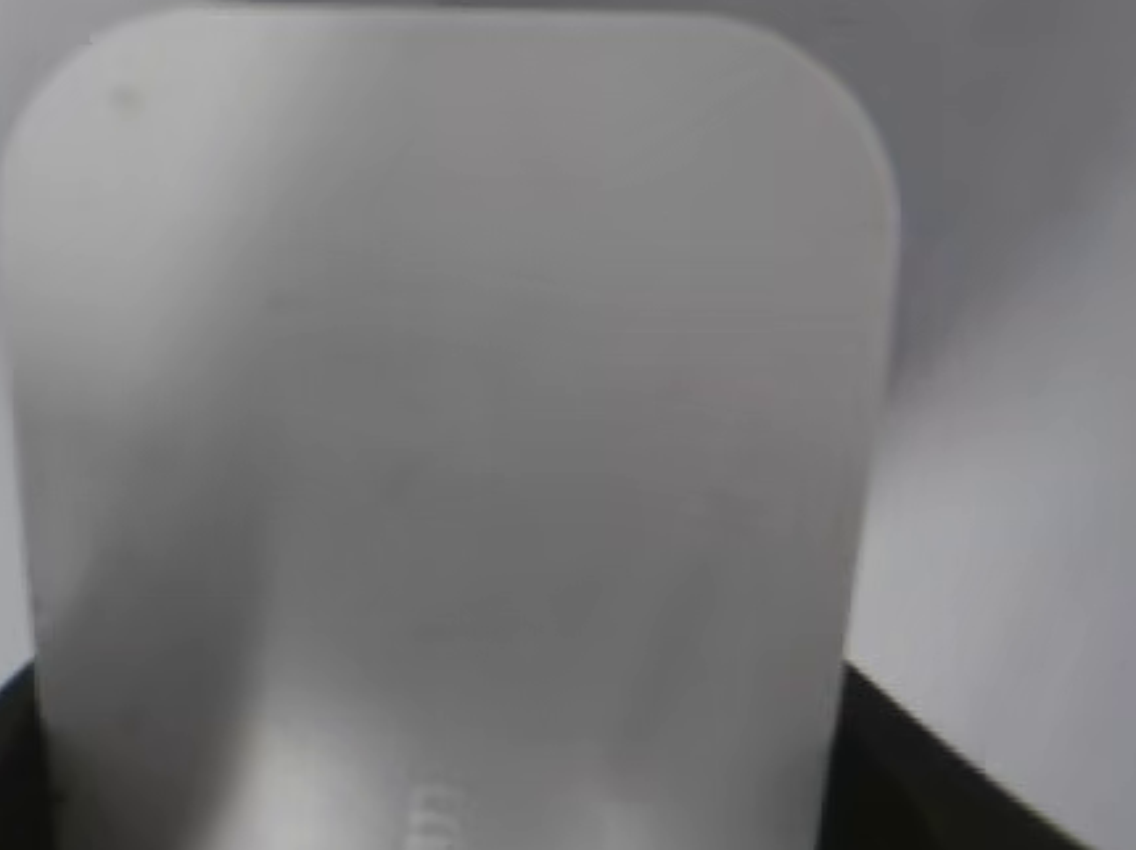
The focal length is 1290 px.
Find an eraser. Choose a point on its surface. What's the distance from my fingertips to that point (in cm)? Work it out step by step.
Where the fingertips would meet: at (429, 730), depth ~ 12.1 cm
Eraser: at (437, 479), depth ~ 9.0 cm
Ahead = object depth - fingertip depth = 9.0 - 12.1 = -3.1 cm
Right of the fingertips ~ 0.1 cm
Down from the fingertips ~ -2.4 cm
Straight-line distance = sqrt(ahead**2 + right**2 + down**2) = sqrt((-3.1)**2 + 0.1**2 + (-2.4)**2) = 3.9 cm
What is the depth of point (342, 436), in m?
0.09
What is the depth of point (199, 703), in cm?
9.5
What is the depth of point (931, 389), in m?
0.16
